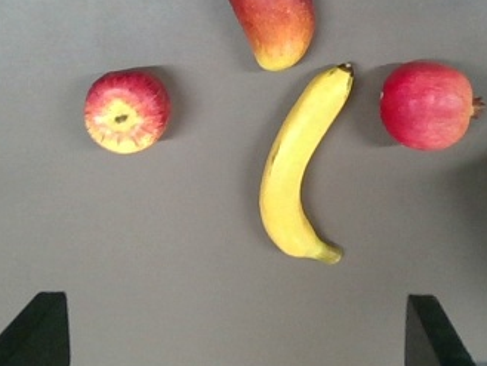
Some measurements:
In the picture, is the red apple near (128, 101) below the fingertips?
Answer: no
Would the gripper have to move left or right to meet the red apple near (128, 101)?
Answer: left
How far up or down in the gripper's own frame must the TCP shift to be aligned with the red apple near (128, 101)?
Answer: 4.0 cm up
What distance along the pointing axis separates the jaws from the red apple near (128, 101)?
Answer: approximately 30.9 cm
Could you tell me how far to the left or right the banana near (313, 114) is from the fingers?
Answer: 4.5 cm to the right
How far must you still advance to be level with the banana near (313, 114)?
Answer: approximately 33.7 cm
